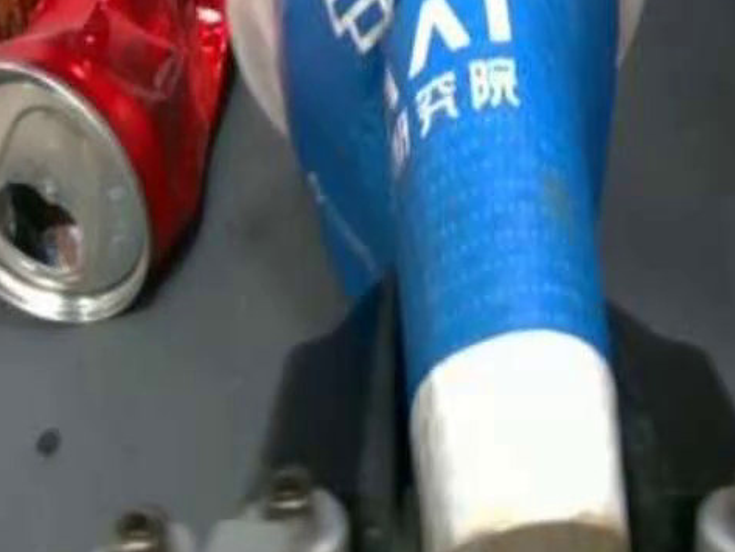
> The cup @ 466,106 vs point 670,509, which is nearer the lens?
Point 670,509 sits closer.
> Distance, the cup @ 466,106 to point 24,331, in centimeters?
About 15.4 cm, straight-line.
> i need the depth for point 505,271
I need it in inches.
Estimated at 3.7 in.
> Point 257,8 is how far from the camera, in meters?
Roughly 0.140 m from the viewpoint.
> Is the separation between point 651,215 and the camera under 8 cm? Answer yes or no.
no
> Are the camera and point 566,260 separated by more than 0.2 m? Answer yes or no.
no
